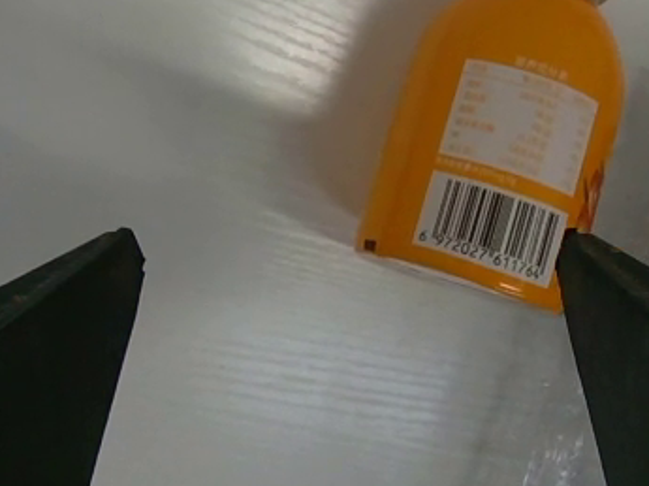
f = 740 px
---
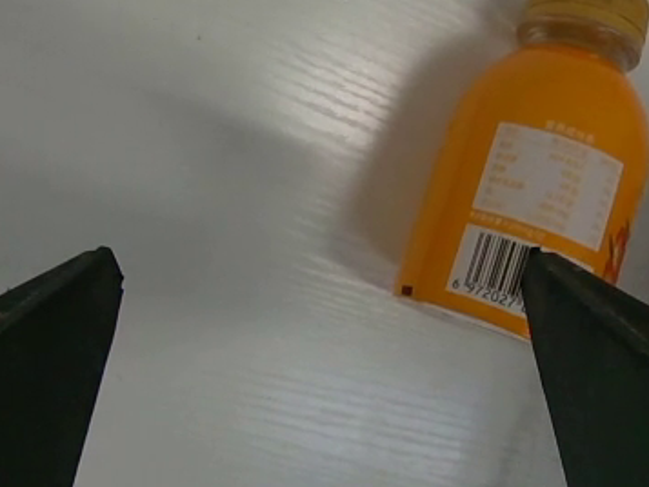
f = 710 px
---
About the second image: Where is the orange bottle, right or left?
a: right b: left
a

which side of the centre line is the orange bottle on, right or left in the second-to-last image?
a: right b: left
a

